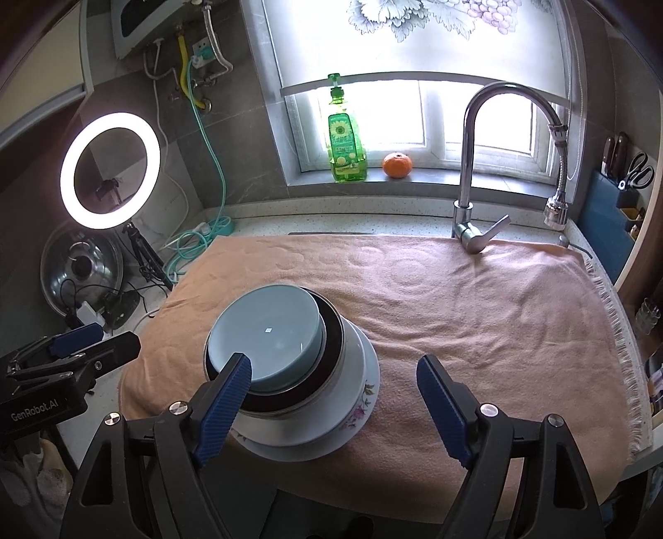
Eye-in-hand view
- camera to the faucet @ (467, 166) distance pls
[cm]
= 35.9
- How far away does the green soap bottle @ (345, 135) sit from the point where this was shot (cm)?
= 51.9
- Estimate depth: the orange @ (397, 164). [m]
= 0.556
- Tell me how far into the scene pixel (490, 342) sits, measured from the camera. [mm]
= 291
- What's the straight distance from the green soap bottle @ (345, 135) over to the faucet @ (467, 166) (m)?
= 0.295
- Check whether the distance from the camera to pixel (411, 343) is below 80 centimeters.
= Yes
